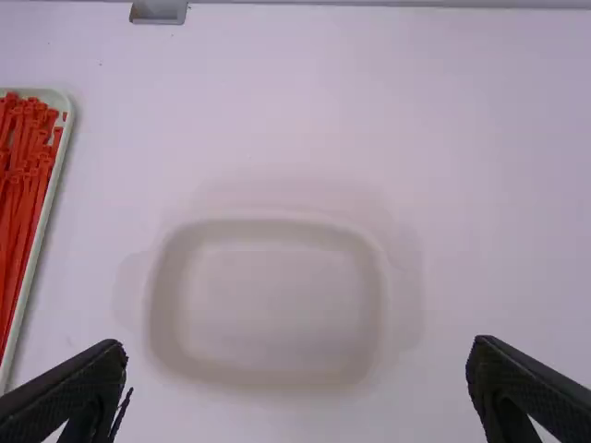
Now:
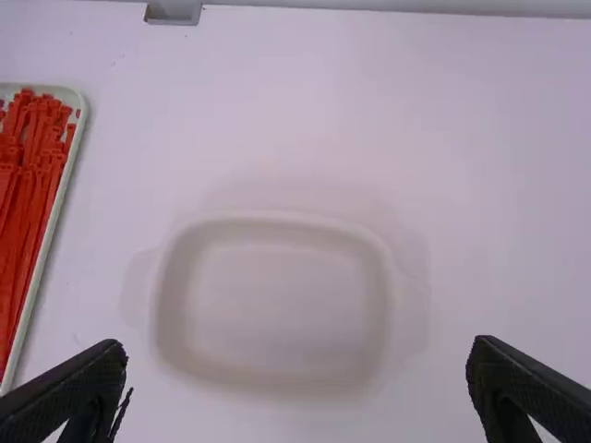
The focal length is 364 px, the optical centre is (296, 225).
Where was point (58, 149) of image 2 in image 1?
[45, 152]
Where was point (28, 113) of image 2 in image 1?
[13, 117]
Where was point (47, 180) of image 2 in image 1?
[35, 184]
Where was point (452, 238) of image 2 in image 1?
[443, 232]
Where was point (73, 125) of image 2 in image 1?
[60, 129]
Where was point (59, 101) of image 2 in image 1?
[45, 105]
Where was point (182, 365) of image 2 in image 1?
[177, 365]
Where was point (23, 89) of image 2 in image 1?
[8, 92]
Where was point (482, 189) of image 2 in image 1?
[471, 182]
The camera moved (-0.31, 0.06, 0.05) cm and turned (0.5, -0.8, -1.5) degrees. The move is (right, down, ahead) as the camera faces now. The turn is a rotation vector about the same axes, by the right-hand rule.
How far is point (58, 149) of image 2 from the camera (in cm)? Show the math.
In image 1: (45, 152)
Lens distortion: small
Corrected for the turn = (45, 152) rotated by (-0.5, 0.8, 1.5) degrees = (55, 150)
Shift in x = 55 − 58 = -3 px, too small to triangulate
Depth by eye ≈ 35.4 cm
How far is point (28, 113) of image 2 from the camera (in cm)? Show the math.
In image 1: (13, 117)
Lens distortion: small
Corrected for the turn = (13, 117) rotated by (-0.5, 0.8, 1.5) degrees = (25, 114)
Shift in x = 25 − 28 = -3 px, too small to triangulate
Depth by eye ≈ 36.9 cm
